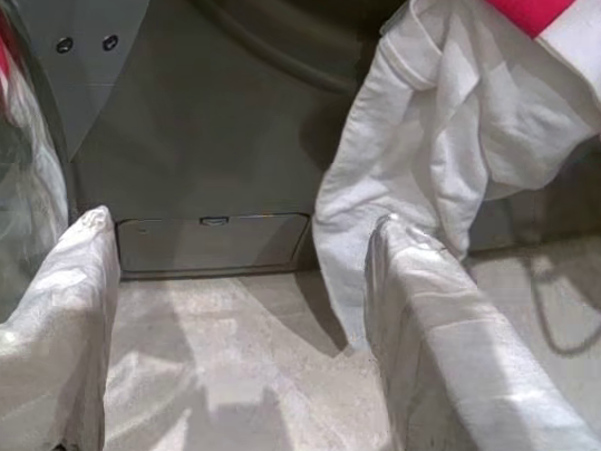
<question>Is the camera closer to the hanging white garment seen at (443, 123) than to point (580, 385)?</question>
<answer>Yes</answer>
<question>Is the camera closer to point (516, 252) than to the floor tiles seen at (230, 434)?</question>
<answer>No</answer>
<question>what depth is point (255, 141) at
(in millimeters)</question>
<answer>I'd say 459 mm.</answer>
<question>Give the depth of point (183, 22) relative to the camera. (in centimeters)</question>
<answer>Roughly 34.8 cm from the viewpoint.</answer>
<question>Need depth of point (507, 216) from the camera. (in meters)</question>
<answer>Approximately 0.711 m.</answer>
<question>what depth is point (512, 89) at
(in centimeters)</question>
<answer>32.5 cm from the camera.</answer>
